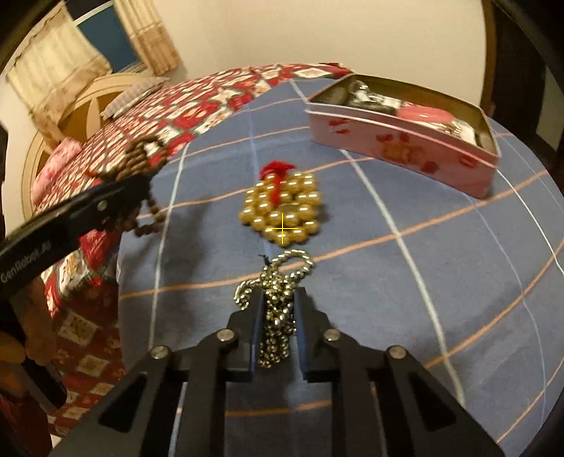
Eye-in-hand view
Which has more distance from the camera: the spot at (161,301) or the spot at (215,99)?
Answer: the spot at (215,99)
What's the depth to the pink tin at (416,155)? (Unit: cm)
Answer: 14.9 centimeters
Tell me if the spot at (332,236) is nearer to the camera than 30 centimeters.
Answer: yes
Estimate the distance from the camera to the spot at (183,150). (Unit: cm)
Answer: 25.6 centimeters
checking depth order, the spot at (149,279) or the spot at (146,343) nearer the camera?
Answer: the spot at (146,343)
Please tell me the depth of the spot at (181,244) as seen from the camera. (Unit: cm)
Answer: 16.8 centimeters
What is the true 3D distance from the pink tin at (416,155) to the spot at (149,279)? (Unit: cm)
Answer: 24.9 centimeters
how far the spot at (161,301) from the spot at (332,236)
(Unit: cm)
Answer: 13.3 centimeters
